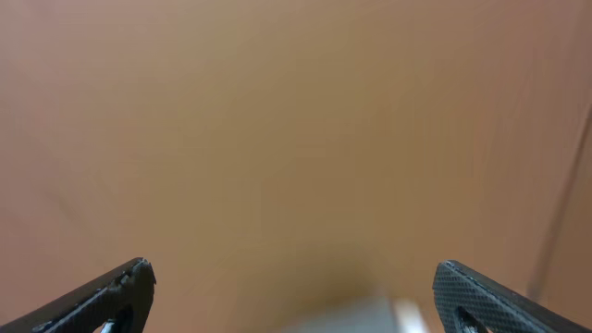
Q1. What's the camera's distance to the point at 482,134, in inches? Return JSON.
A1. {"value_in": 15.4}

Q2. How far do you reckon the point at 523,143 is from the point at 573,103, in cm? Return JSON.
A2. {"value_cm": 7.7}

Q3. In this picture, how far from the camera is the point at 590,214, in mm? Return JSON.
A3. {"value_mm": 426}

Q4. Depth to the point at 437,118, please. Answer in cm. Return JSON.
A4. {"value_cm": 37.3}

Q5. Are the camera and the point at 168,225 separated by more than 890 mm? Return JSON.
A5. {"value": false}

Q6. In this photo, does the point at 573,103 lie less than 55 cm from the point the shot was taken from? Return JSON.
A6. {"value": true}

